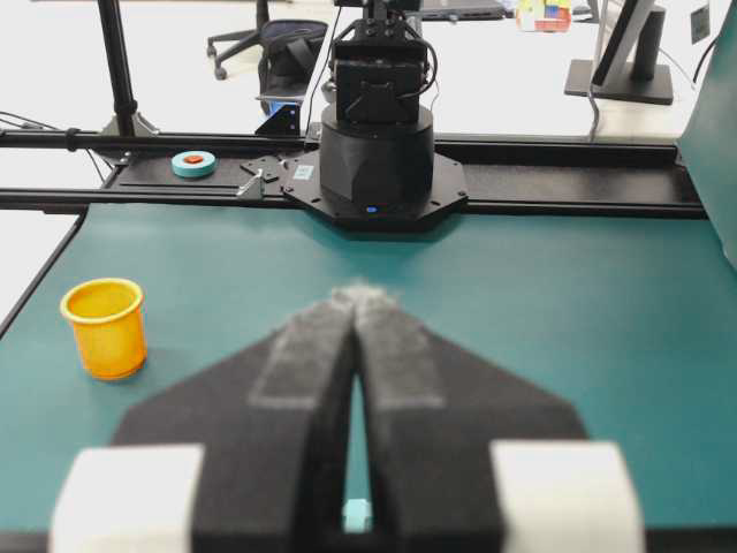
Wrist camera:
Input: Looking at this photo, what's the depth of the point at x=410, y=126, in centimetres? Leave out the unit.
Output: 77.9
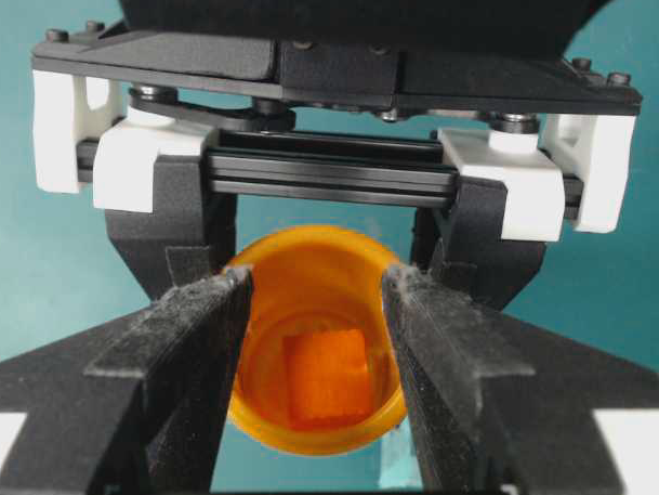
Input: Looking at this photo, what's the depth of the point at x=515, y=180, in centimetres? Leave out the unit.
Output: 14.6
